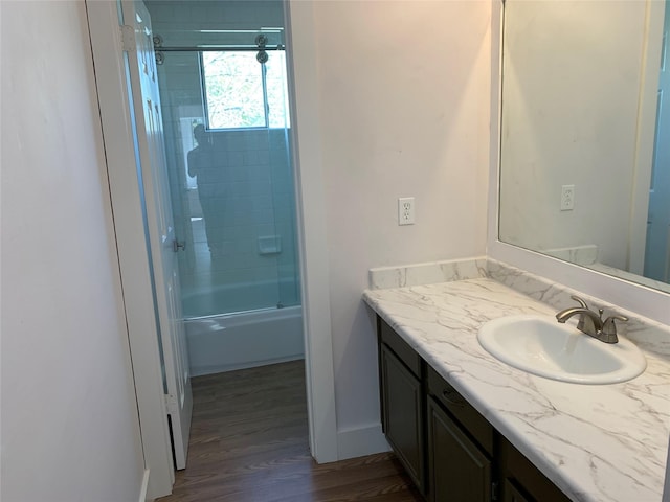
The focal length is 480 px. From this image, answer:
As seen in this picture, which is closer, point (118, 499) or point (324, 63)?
point (118, 499)

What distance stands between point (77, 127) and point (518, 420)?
1.46 meters

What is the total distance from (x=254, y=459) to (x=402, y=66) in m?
1.88

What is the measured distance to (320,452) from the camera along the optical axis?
86.3 inches

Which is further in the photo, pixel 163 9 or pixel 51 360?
pixel 163 9

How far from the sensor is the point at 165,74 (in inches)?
130

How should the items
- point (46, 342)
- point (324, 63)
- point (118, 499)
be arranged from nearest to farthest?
point (46, 342)
point (118, 499)
point (324, 63)

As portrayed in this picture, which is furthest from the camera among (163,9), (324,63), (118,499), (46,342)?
(163,9)

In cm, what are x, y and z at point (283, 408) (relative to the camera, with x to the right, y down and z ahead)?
(-29, 88, 268)

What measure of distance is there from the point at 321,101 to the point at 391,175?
41cm

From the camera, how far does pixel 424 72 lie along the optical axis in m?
1.96

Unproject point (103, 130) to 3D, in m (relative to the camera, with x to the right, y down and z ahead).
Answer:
(-0.84, -0.44, 1.73)

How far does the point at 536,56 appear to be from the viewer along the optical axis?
183 cm

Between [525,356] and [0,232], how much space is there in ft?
4.77

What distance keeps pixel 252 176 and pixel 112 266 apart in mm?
1899

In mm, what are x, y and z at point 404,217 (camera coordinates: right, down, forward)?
(300, -147, 2059)

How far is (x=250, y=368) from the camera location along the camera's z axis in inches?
127

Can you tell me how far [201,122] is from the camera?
11.2ft

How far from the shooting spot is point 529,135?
1.90 m

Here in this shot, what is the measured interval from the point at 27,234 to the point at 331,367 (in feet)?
4.61

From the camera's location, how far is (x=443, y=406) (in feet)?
4.81

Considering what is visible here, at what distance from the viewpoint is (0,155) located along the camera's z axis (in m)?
0.88

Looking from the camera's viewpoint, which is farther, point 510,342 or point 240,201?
point 240,201
